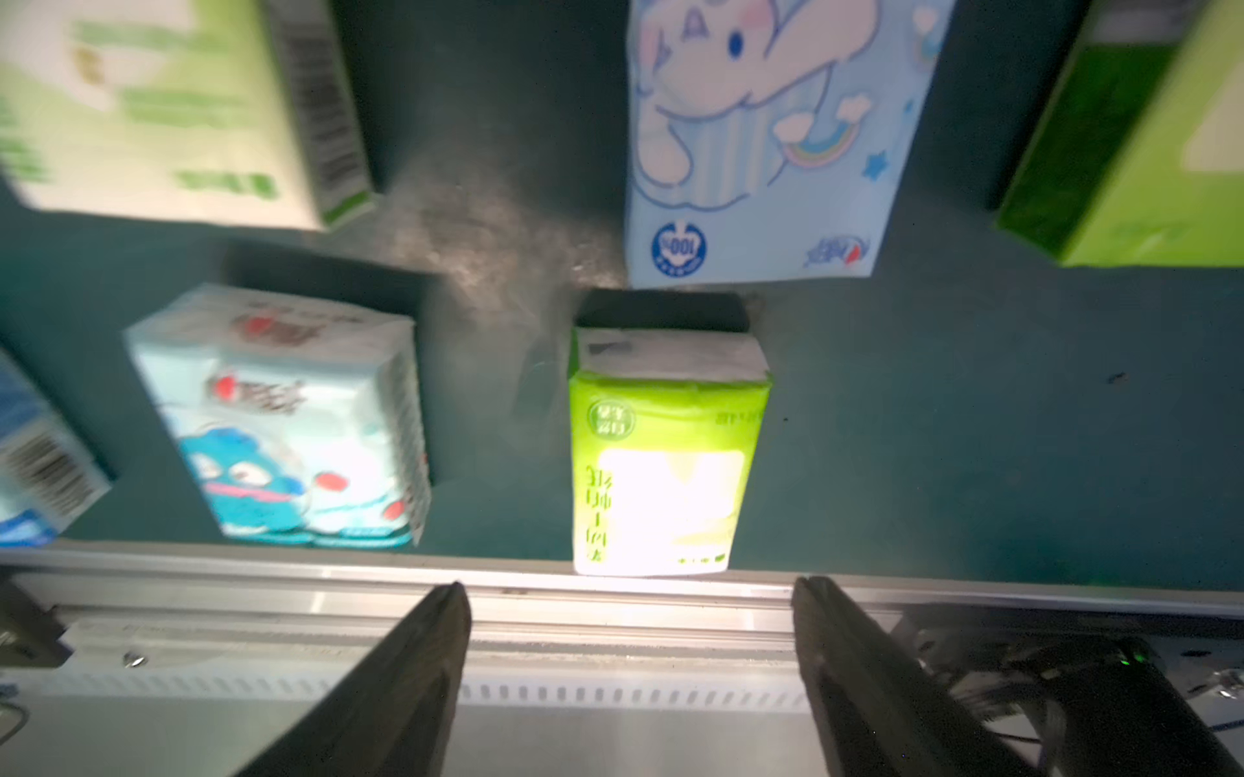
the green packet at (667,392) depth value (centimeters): 10.7
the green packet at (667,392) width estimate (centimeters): 4.9
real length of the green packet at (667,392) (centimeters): 7.2
